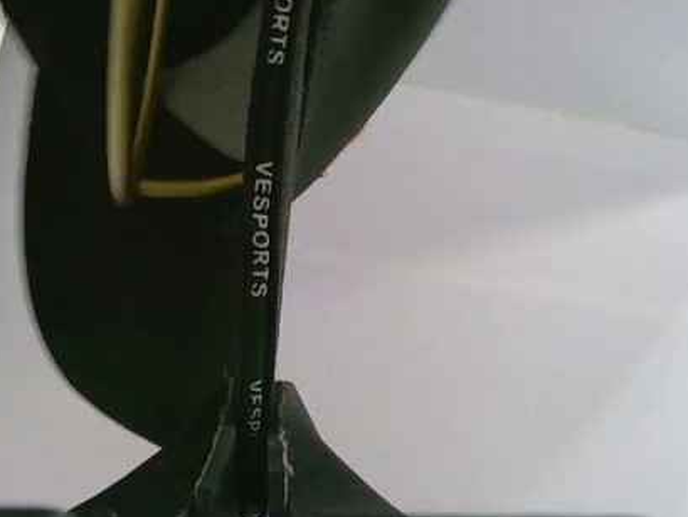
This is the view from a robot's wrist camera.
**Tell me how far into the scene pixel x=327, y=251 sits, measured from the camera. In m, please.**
0.675 m.

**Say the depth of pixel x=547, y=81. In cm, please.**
78.5 cm.

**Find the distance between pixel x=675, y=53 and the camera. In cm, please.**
74.6 cm.

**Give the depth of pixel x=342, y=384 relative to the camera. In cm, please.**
61.9 cm.

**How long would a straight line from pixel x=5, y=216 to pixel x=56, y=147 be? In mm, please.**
493 mm.

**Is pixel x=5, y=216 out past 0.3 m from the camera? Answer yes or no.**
Yes.

